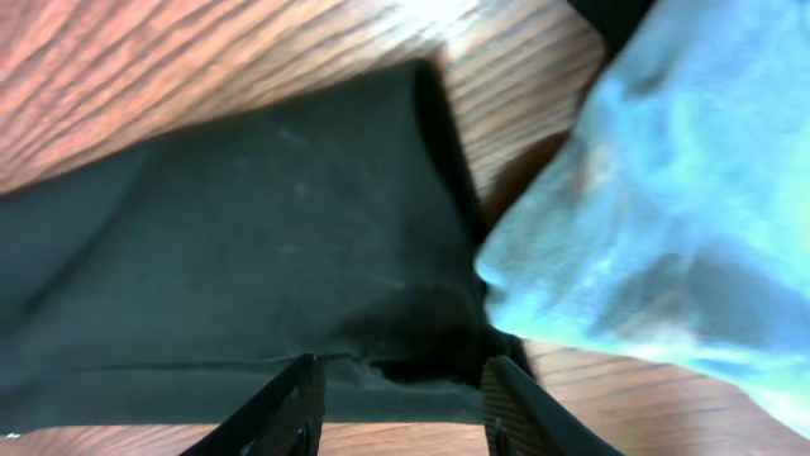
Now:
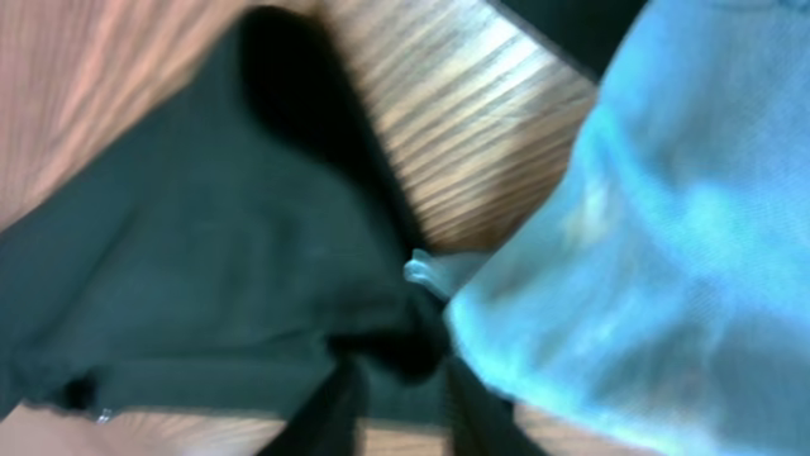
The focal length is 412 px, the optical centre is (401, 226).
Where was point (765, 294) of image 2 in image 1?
[721, 223]
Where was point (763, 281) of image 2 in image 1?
[720, 212]
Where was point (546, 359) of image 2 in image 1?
[559, 296]
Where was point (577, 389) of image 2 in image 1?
[585, 318]
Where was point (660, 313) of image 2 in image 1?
[646, 246]
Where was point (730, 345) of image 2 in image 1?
[698, 265]
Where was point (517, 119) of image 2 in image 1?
[527, 91]
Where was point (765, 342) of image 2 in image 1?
[721, 260]
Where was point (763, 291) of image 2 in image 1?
[720, 221]
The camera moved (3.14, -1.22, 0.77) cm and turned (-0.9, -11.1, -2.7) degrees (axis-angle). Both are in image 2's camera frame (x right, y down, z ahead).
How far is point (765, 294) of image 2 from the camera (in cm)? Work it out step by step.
Same point in image 1: (721, 223)
Lens distortion: small
With the camera's turn undone = (721, 223) rotated by (0.9, 11.1, 2.7) degrees = (874, 236)
Parallax in x = 874 - 765 = 109 px
Pixels from centre = 874 - 401 = 473 px
Depth = (focal length × move right - pixels from centre × move ahead) / parallax = (412 × 3.14 - 473 × 0.77) / 109 = (1293.68 - 364.21) / 109 = 929.47 / 109 = 8.5 cm
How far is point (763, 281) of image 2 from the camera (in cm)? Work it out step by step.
Same point in image 1: (720, 212)
Lens distortion: small
With the camera's turn undone = (720, 212) rotated by (0.9, 11.1, 2.7) degrees = (873, 222)
Parallax in x = 873 - 763 = 110 px
Pixels from centre = 873 - 401 = 472 px
Depth = (focal length × move right - pixels from centre × move ahead) / parallax = (412 × 3.14 - 472 × 0.77) / 110 = (1293.68 - 363.44) / 110 = 930.24 / 110 = 8.5 cm
